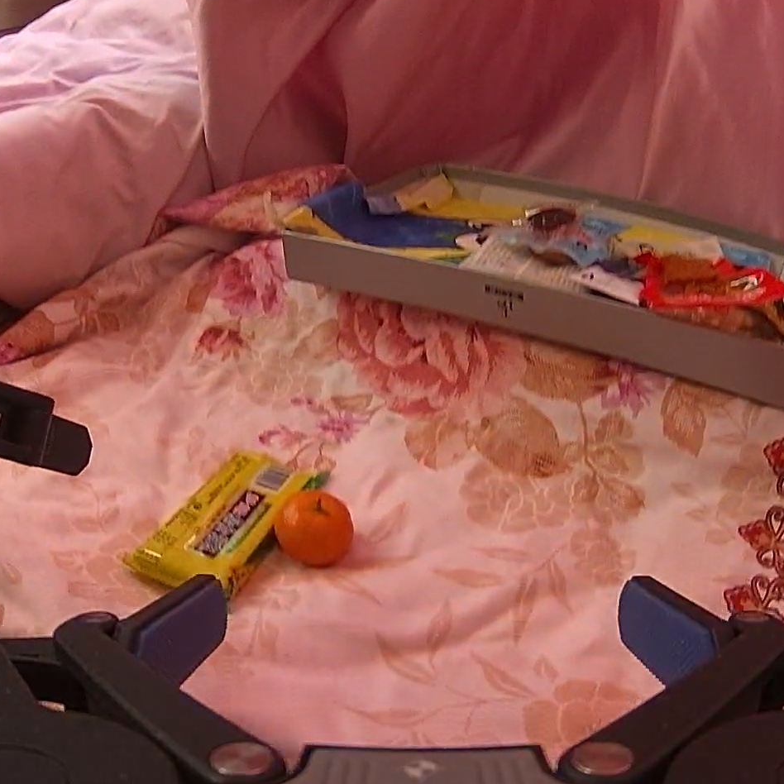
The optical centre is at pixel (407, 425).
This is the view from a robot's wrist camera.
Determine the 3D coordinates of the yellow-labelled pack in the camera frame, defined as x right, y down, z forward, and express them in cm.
[-9.7, 4.8, 27.4]
